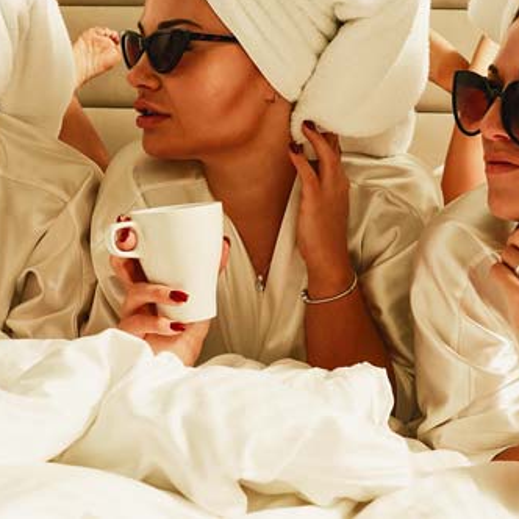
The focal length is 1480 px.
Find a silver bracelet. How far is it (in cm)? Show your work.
Location: (329, 299)
Opposite edges: (304, 300), (357, 285)
Size in pixels = √((357 − 304)² + (300 − 285)²) = 55 px
Real size ≈ 5.2 cm
Depth = focal length × real size / size in pixels = 1480 × 5.2 / 55 = 139.9 cm
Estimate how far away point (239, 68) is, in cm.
139.7
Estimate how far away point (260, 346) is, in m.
1.440
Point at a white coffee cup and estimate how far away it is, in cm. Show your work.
Location: (178, 254)
Opposite edges: (153, 208), (213, 316)
Size in pixels = √((213 − 153)² + (316 − 208)²) = 124 px
Real size ≈ 10.5 cm
Depth = focal length × real size / size in pixels = 1480 × 10.5 / 124 = 125.3 cm
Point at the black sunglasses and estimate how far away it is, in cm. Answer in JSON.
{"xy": [518, 105], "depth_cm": 121.7}
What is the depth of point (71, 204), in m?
1.471
